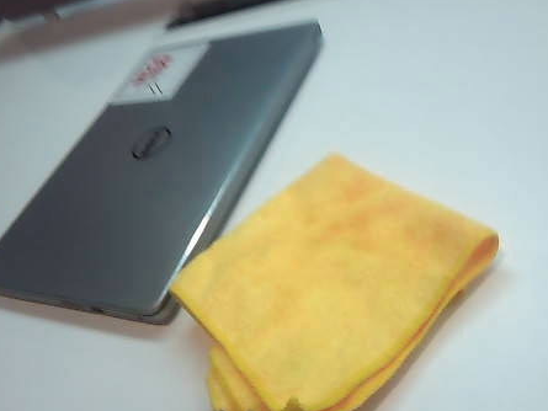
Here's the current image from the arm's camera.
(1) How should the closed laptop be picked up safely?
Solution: Grip it firmly by its base and keep it level, without pressing hard on the lid.
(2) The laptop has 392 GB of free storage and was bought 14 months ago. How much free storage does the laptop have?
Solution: The laptop has 392 GB of free storage.
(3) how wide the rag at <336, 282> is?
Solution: Approximately 6.5 inches.
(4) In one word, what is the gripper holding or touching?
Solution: Nothing
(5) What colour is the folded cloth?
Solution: Yellow
